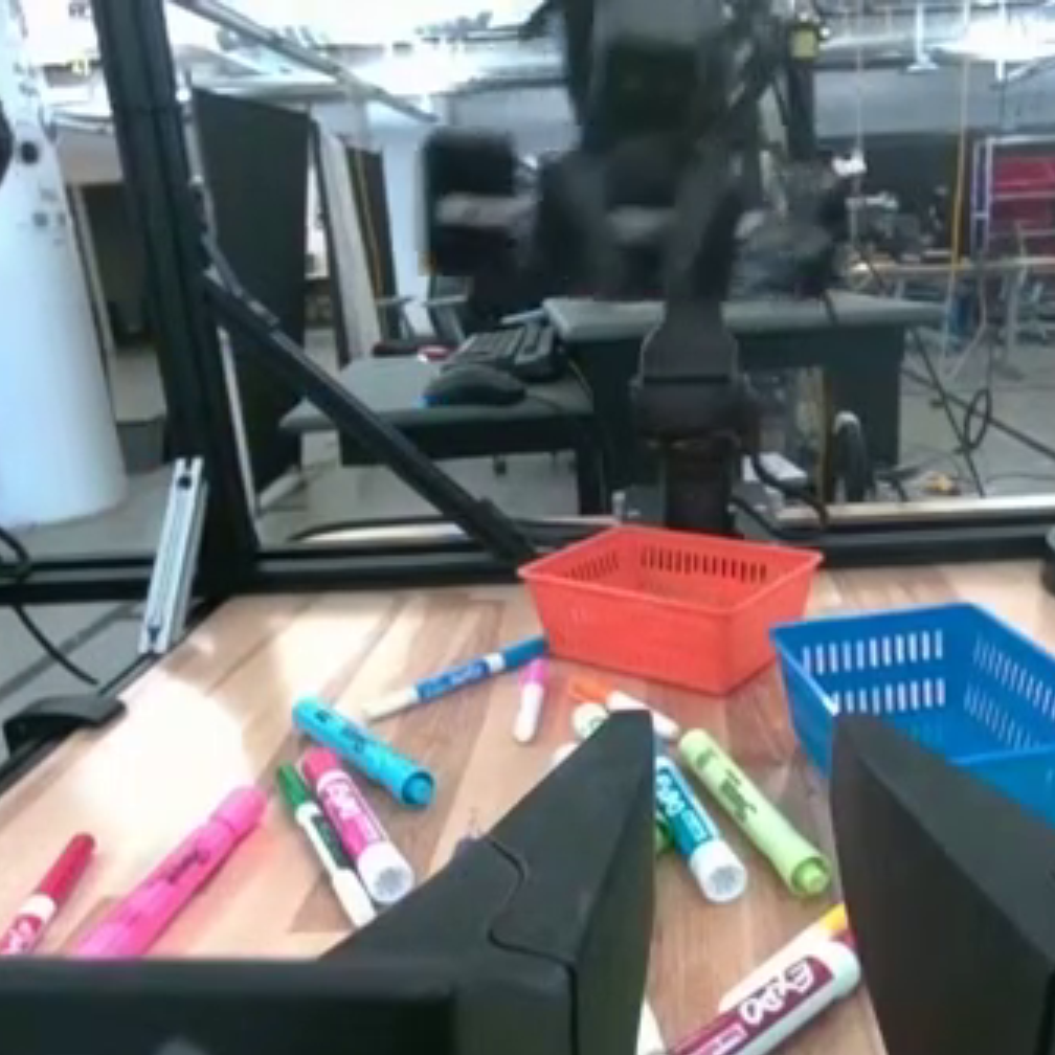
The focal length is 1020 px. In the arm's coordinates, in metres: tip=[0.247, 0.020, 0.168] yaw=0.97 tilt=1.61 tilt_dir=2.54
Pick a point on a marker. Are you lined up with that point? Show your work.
Marker: at (802, 865)
Spot straight below the gripper: below the picture
Error right in the picture ≈ 0.047 m
Error up in the picture ≈ 0.238 m
Picture right, in the arm's axes = (cos(yaw), sin(yaw)) = (cos(0.97), sin(0.97)) = (0.565, 0.825)
Picture up, in the arm's axes = (-sin(yaw), cos(yaw)) = (-0.825, 0.565)
Move = error right × picture right + error up × picture up = 0.047 × (0.565, 0.825) + 0.238 × (-0.825, 0.565) = (-0.170, 0.173) m
New position = tip + move = (0.247, 0.020) + (-0.170, 0.173) = (0.077, 0.193) m
Distance to move = √((-0.170)² + 0.173²) = 0.243 m
Lined up (within 0.02 m)? 0.243 ≥ 0.02, so no
